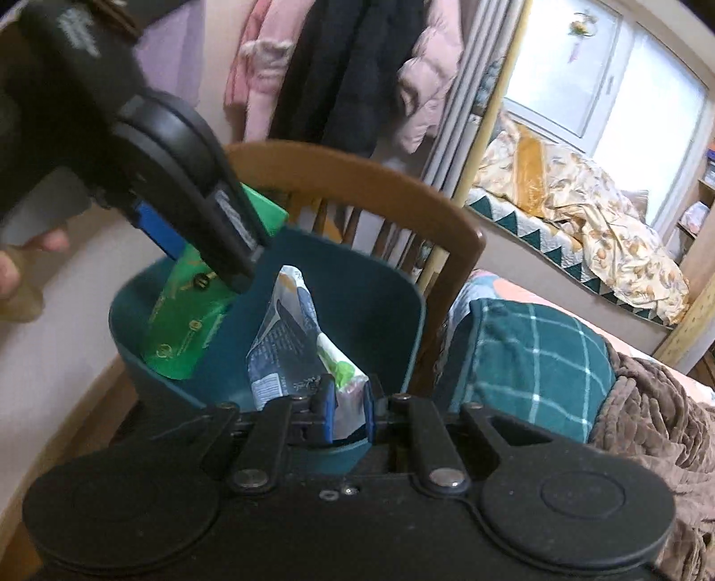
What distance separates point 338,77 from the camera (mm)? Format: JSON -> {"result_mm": 686}
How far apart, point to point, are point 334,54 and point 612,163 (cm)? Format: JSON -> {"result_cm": 200.5}
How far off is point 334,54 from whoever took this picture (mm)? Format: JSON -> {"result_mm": 653}
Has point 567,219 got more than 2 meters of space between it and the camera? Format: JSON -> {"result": false}
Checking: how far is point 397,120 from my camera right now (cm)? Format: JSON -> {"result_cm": 90.6}
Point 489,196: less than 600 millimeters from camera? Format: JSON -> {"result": false}
